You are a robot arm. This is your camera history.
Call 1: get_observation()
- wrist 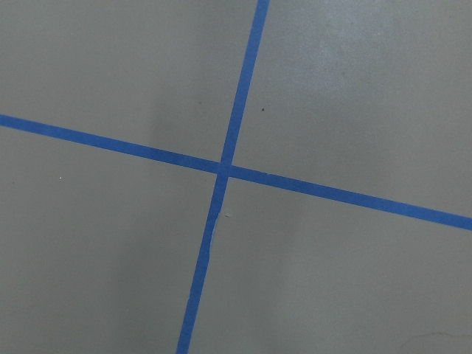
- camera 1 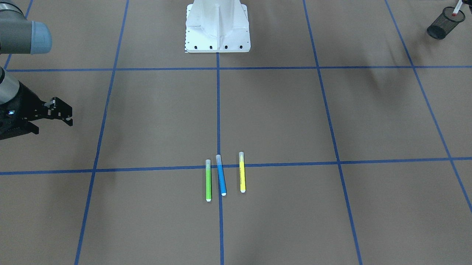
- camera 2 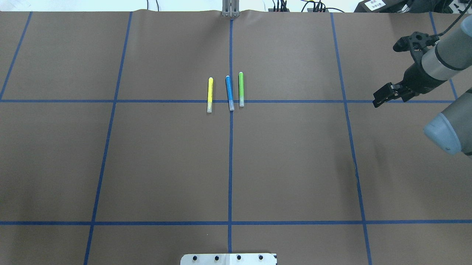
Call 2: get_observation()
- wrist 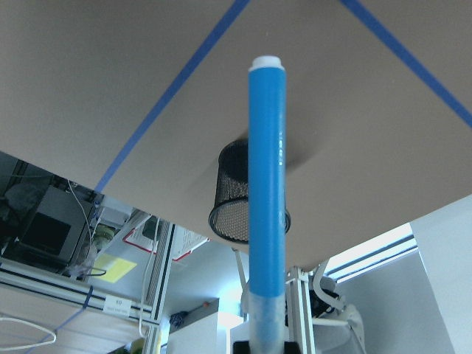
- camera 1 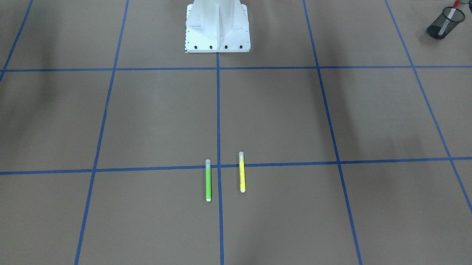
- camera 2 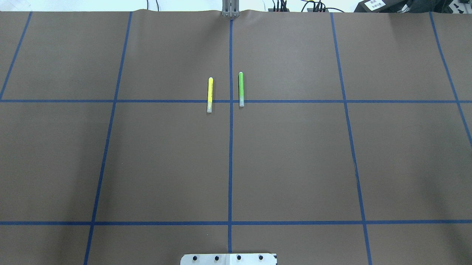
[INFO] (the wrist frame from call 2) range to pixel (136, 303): 1088 millimetres
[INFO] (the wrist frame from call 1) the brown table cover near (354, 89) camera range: 290 millimetres
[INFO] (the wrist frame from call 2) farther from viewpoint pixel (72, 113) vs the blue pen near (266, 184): Pixel (72, 113)
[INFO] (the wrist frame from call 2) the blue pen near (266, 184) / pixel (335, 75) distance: 262 millimetres
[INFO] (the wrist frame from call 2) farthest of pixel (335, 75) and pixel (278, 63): Pixel (335, 75)
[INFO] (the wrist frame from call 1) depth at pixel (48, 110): 305 millimetres
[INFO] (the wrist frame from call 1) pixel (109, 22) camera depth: 303 millimetres
